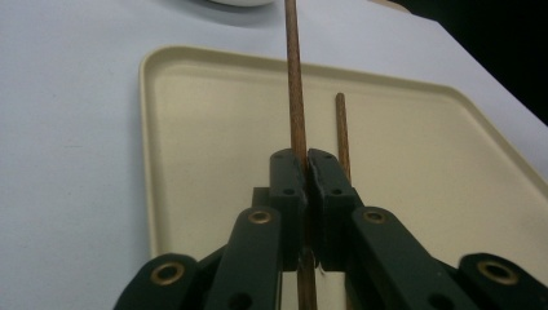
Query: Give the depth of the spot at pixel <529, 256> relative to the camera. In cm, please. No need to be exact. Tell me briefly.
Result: The depth is 23 cm.
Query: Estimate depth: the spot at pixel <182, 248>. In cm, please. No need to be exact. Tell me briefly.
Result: Looks like 13 cm.
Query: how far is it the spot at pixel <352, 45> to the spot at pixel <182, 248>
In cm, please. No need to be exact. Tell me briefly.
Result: Around 32 cm, point to point.
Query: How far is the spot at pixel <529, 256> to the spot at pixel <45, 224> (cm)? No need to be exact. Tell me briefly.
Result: ~33 cm
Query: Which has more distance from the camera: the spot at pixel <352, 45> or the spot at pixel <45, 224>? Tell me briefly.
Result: The spot at pixel <352, 45> is deeper.
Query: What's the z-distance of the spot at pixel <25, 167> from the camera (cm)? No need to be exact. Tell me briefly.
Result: 13 cm or so.
